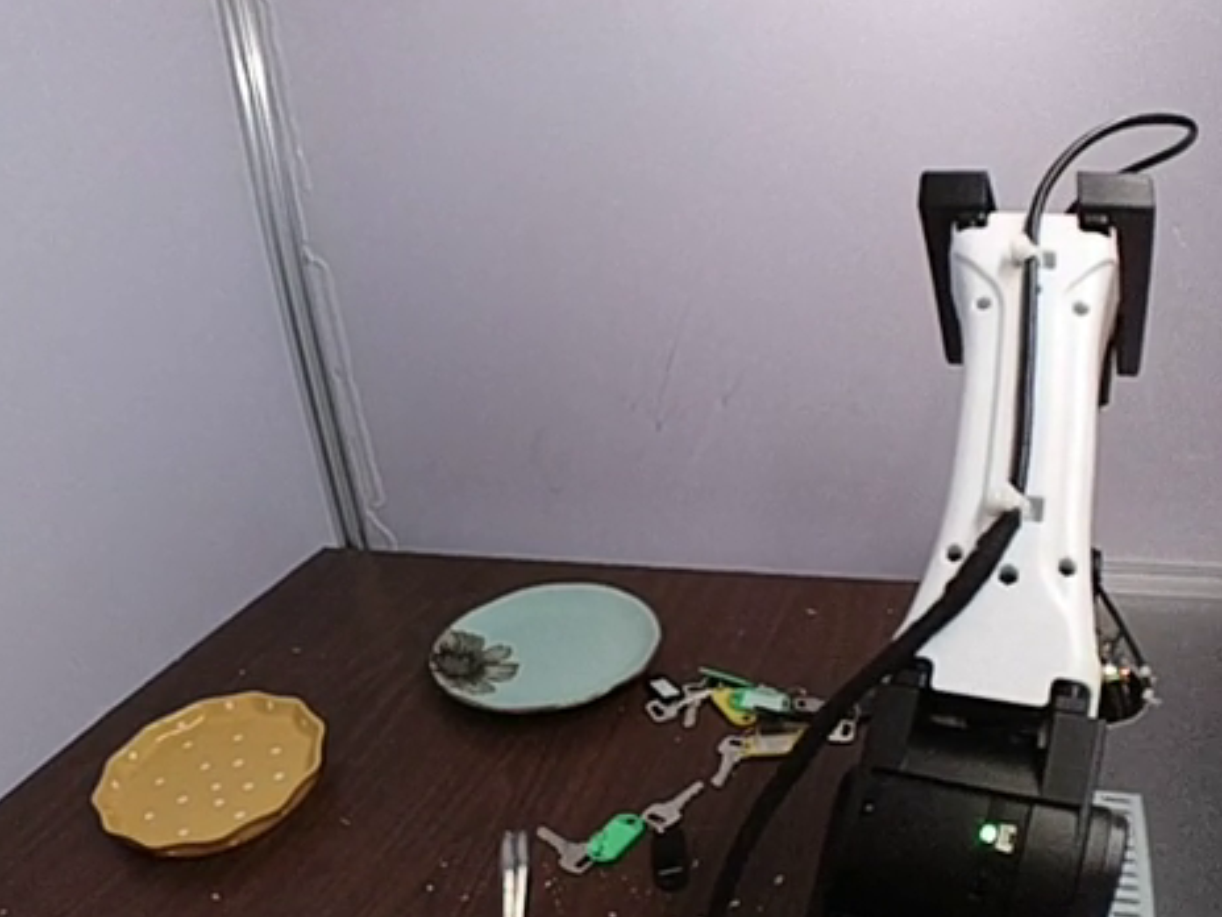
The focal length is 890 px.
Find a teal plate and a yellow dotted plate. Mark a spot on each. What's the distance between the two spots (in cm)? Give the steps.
Teal plate: pixel (543, 649), depth ≈ 76.7 cm
Yellow dotted plate: pixel (209, 776), depth ≈ 66.1 cm
Gap in the image plane ≈ 28.3 cm
Depth gap = 76.7 − 66.1 = 10.6 cm
Total distance = √(gap in the image plane² + depth gap²) = √(28.3² + 10.6²) = 30.2 cm
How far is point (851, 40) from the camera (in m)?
0.634
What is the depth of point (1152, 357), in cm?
62.4
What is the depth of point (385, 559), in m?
1.024
